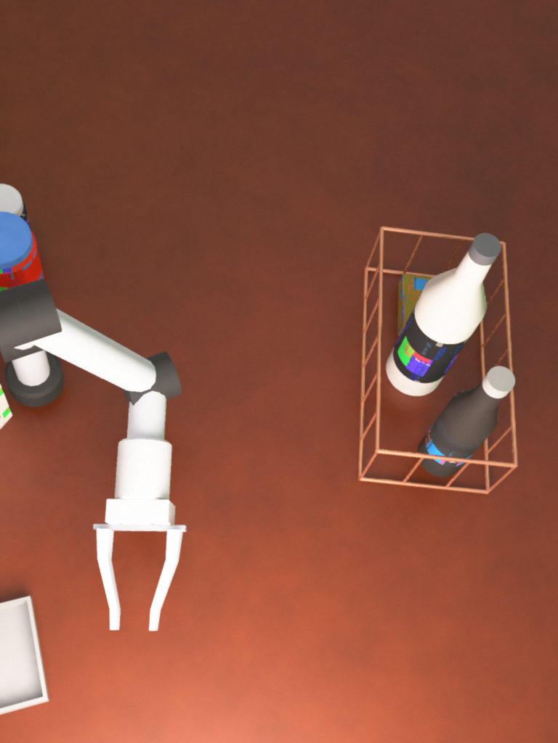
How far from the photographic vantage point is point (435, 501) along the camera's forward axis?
1.11 meters

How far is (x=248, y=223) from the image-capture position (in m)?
1.26

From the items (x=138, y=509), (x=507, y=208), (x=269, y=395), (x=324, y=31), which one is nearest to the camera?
(x=138, y=509)

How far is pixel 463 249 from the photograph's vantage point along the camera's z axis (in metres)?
1.29

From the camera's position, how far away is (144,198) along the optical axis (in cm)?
126.2

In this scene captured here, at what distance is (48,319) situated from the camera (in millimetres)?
800

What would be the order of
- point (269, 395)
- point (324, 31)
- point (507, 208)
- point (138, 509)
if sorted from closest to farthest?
point (138, 509), point (269, 395), point (507, 208), point (324, 31)

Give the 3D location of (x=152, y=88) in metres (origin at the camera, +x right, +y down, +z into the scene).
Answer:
(-0.193, -0.433, 1.352)

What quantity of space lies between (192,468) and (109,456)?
0.10m

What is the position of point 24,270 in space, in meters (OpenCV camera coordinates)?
(-0.300, -0.120, 1.046)

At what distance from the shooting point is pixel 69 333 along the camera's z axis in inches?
33.26

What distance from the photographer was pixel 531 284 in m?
1.28

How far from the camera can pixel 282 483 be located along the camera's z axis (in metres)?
1.10

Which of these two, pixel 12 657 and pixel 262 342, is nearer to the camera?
pixel 12 657

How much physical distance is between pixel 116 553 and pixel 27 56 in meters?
0.79

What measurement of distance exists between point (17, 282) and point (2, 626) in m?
0.40

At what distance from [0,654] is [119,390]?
13.52 inches

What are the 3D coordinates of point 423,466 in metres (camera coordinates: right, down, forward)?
(0.185, 0.121, 1.128)

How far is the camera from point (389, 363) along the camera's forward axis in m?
1.17

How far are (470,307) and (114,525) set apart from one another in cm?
45.9

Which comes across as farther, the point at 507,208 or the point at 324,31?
the point at 324,31

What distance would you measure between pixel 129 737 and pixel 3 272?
540 mm

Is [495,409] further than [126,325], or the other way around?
[126,325]
